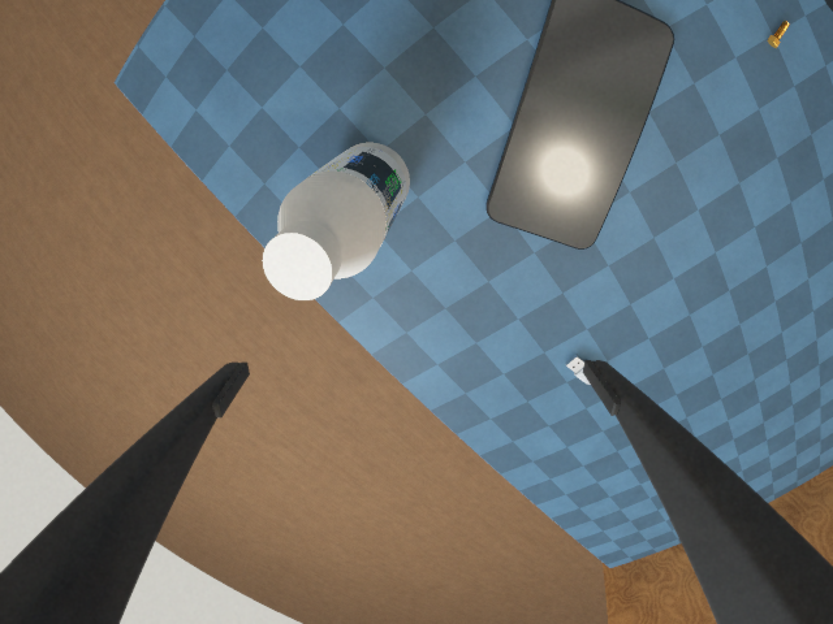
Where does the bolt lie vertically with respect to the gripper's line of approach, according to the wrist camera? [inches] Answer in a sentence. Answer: On the wrist cam picture, the bolt is away from where the fingers aim, vertically, by 6.6 in up.
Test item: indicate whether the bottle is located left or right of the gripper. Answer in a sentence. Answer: With the gripper as reference, the bottle sits to the left.
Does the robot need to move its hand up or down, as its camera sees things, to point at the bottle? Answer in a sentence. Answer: In the gripper's camera frame, the direction toward the bottle is up.
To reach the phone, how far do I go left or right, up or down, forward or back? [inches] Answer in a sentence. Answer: To touch the phone, the robot must shift its gripper 3.8 in right, 3.4 in up and 5.4 in forward.
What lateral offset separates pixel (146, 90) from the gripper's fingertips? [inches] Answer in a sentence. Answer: Measured sideways from the fingers, the position of pixel (146, 90) is 7.9 in left.
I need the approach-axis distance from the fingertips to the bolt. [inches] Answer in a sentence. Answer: Along the tool axis, the bolt sits beyond the tool tip by 4.1 in.
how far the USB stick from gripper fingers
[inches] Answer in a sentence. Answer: Right now, the USB stick is 9.2 in from the gripper tips.
